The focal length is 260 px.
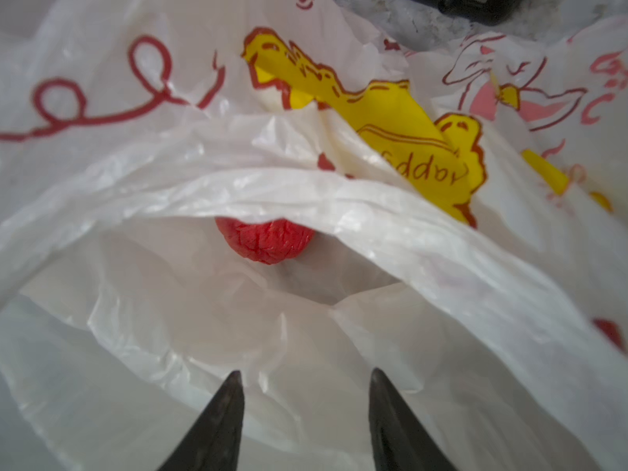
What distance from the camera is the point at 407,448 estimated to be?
6.3 centimetres

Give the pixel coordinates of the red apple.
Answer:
[265, 241]

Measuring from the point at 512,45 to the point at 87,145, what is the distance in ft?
0.783

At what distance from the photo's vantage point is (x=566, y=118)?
0.157 meters

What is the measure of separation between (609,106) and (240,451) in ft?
0.962

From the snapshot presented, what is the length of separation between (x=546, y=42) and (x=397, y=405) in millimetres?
223

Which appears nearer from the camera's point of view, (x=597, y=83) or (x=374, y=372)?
(x=374, y=372)

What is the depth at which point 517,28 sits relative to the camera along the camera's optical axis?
0.178 meters

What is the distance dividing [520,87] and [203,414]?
0.230 meters

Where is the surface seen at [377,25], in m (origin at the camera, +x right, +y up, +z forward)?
(0.052, 0.161, 0.218)

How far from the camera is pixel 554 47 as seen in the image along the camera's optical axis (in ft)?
0.551

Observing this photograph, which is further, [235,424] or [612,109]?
[612,109]

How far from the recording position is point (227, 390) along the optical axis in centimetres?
7.7

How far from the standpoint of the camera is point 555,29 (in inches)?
6.70

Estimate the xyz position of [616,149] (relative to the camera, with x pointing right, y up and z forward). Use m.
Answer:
(0.162, 0.043, 0.146)

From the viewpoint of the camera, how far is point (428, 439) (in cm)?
6.5

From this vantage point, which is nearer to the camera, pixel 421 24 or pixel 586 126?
pixel 586 126

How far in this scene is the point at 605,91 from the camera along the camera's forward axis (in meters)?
0.154
